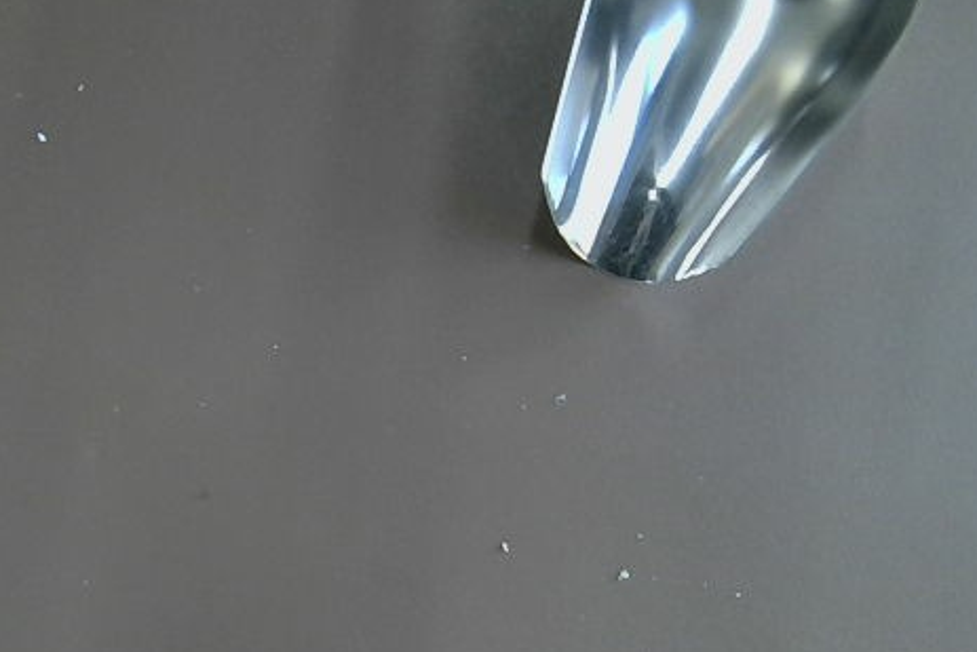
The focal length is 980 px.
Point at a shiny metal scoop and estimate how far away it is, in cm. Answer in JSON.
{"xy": [726, 68], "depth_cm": 31.6}
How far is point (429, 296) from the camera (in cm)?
34.2
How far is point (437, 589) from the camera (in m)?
0.33
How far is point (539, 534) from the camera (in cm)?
33.0
